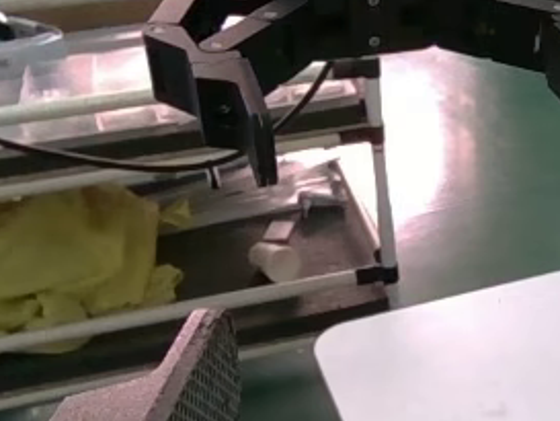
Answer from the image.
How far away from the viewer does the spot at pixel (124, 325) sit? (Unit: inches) It's about 61.6 in away.
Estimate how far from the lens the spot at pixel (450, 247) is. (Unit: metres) I'd estimate 2.401 m.
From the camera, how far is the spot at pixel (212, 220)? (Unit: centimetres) 191.3 cm from the camera.
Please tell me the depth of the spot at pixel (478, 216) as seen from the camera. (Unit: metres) That's 2.527 m.
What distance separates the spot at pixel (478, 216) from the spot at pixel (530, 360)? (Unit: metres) 1.617 m
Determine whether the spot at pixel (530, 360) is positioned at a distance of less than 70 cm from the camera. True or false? false
